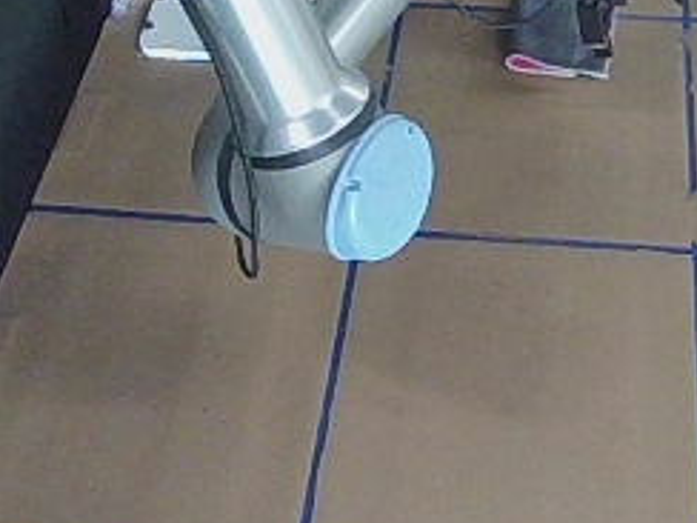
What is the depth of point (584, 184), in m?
1.30
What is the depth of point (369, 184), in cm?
79.4
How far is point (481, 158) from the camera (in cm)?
132.6
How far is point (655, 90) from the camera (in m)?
1.40
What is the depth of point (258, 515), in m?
1.06
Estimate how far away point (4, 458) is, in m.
1.09
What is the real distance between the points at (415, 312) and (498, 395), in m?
0.14
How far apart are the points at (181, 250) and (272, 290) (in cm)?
13.0
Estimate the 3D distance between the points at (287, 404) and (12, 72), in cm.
63.9
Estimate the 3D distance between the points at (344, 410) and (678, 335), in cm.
37.7
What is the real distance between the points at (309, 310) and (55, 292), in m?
0.29
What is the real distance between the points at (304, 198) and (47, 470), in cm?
49.7
